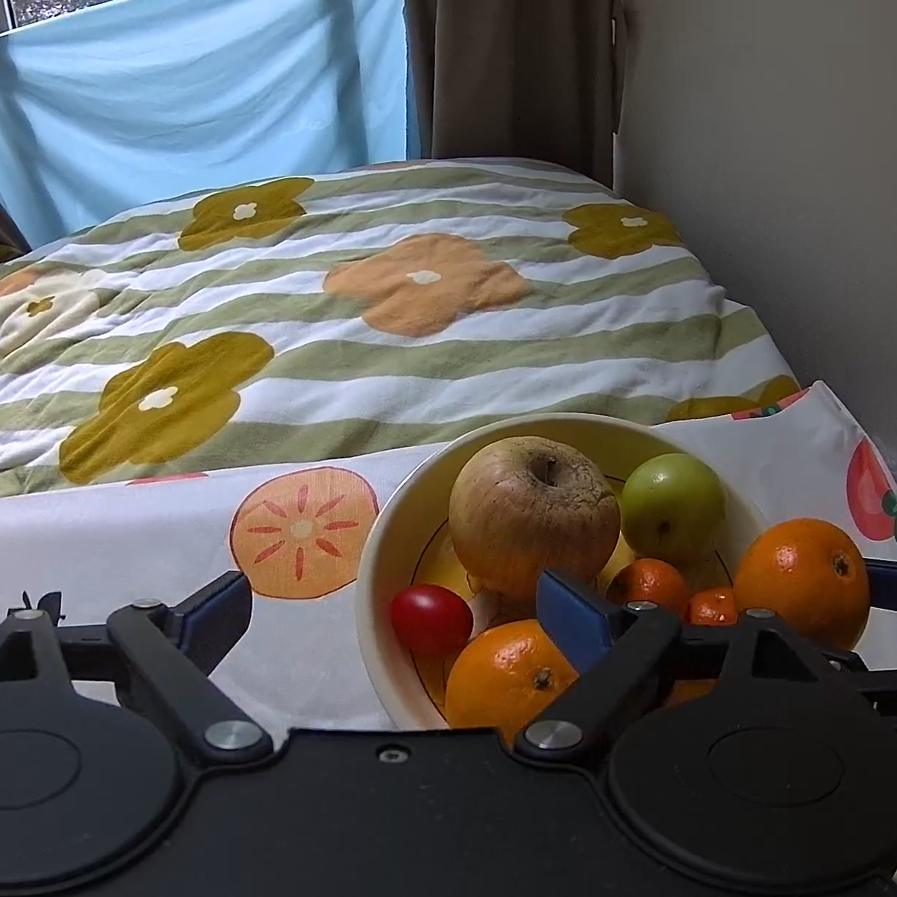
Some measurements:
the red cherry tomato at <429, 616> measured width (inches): 1.3
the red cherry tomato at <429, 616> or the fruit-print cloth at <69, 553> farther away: fruit-print cloth
